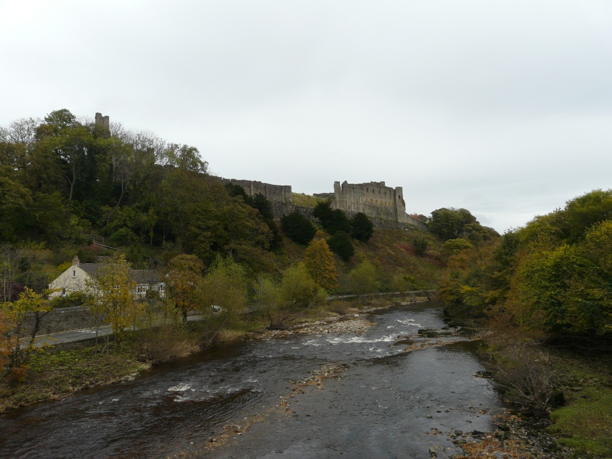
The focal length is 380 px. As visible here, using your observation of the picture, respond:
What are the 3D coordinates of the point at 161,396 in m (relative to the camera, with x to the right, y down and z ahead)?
(-6.31, 7.33, 16.58)

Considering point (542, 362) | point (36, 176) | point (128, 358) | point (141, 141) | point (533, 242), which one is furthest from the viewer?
point (141, 141)

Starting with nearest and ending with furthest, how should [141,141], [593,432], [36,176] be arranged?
[593,432], [36,176], [141,141]

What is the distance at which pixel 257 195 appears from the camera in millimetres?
57906

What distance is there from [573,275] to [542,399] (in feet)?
23.6

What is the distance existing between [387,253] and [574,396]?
5605cm

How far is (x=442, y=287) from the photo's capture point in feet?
147

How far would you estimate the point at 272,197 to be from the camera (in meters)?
67.7

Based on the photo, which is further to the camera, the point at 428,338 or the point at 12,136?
the point at 12,136

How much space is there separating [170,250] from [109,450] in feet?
96.8

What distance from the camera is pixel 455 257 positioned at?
1972 inches

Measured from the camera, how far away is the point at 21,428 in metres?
13.6

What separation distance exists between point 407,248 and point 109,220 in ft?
176

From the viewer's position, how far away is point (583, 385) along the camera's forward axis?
1591cm

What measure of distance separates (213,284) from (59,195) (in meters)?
23.6

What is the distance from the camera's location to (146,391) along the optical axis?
17312 millimetres

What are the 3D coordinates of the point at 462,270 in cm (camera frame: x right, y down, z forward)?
(1754, 463, 4247)

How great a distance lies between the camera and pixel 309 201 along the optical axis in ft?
248

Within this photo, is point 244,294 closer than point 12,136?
Yes

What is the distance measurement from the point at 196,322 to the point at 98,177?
29.8 metres

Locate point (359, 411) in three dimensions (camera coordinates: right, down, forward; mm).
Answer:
(2120, 7208, 14992)

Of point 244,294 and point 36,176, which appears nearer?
point 244,294

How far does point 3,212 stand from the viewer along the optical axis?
3509cm
